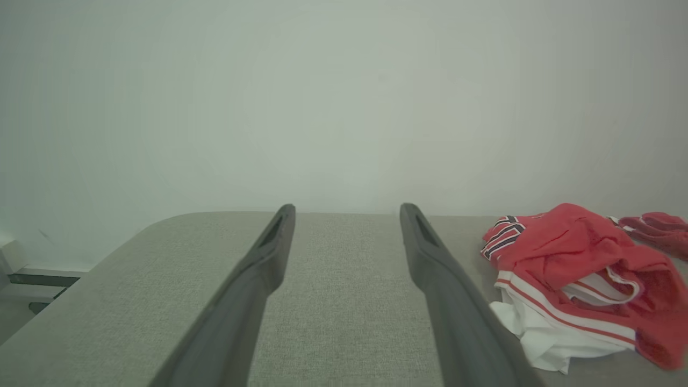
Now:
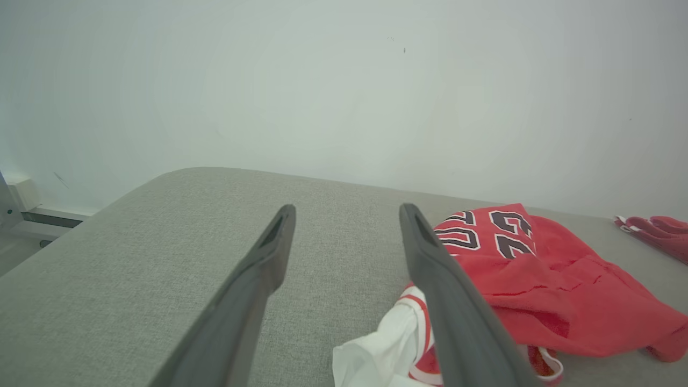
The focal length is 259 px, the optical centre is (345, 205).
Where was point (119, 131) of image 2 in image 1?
[103, 184]
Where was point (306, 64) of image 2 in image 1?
[284, 101]
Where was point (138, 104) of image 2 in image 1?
[121, 155]
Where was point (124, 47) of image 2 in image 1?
[103, 102]
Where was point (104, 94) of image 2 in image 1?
[86, 149]
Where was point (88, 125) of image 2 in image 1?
[73, 181]
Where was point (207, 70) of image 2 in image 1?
[187, 117]
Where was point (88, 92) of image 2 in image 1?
[70, 148]
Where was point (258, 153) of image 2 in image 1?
[245, 192]
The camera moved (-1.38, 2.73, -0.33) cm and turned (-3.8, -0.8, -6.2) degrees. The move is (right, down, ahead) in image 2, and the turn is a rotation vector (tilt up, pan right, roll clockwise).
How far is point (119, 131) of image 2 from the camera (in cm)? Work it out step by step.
Match in image 1: (103, 184)
Lens distortion: too large to triangulate
Depth ≈ 61.4 cm
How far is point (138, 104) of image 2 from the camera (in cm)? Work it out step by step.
Match in image 1: (121, 155)
Lens distortion: too large to triangulate
Depth ≈ 58.6 cm
